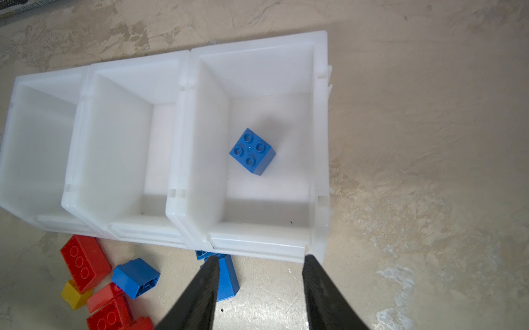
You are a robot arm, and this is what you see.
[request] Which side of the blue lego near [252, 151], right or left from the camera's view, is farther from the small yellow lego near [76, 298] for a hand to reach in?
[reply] right
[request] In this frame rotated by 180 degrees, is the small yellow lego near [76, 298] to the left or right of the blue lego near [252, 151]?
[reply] right
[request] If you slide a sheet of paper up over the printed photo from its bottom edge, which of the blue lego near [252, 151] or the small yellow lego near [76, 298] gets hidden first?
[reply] the small yellow lego
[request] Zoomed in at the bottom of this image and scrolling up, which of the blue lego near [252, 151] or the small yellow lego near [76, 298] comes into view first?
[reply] the small yellow lego
